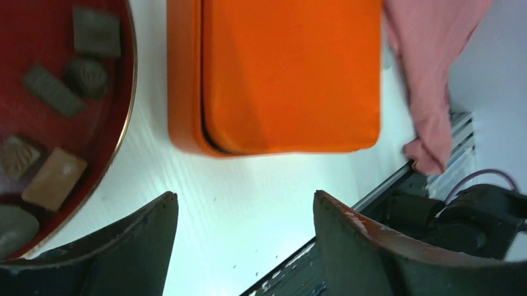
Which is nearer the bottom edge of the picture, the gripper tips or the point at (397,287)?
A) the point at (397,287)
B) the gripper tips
A
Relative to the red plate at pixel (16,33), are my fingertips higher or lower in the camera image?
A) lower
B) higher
A
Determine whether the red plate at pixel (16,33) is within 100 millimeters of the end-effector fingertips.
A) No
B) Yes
A
